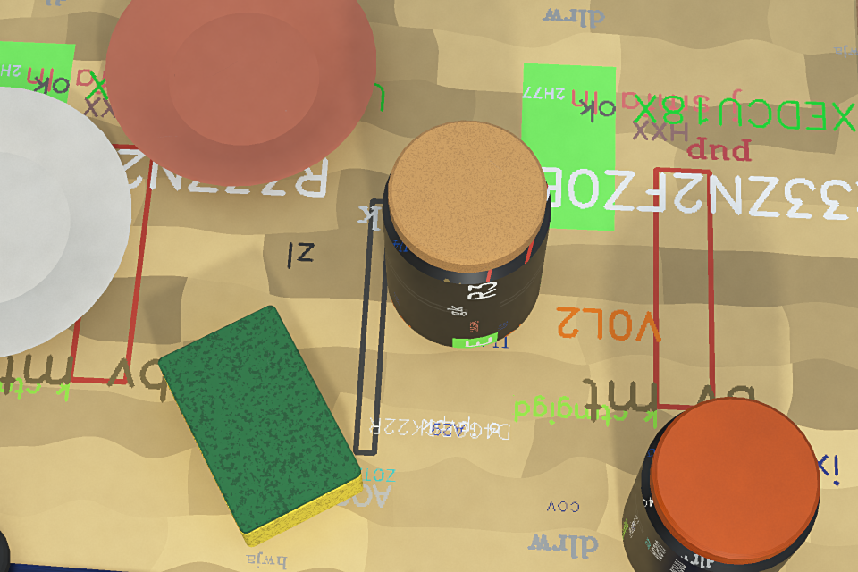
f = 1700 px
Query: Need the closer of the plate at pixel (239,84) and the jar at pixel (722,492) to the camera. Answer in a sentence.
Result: Weighing the plate at pixel (239,84) against the jar at pixel (722,492) for camera distance, the nearer is the jar.
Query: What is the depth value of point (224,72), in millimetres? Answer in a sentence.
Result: The depth of point (224,72) is 1035 mm.
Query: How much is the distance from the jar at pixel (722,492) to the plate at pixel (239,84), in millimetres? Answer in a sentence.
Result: A straight line from the jar at pixel (722,492) to the plate at pixel (239,84) would be 400 mm long.
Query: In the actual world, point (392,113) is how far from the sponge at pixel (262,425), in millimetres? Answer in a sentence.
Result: Taking depth into account, point (392,113) and the sponge at pixel (262,425) are 223 mm apart.
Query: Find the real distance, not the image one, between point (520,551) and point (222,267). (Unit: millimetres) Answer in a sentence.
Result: In the real scene, point (520,551) and point (222,267) are separated by 239 mm, point to point.
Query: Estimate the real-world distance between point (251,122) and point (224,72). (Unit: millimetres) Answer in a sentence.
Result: Measured in 3D, the distance from point (251,122) to point (224,72) is 38 mm.
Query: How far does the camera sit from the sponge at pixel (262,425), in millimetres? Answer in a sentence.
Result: In camera coordinates, the sponge at pixel (262,425) has a depth of 916 mm.
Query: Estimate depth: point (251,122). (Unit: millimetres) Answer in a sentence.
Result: Seen from the camera, point (251,122) lies at a depth of 1022 mm.
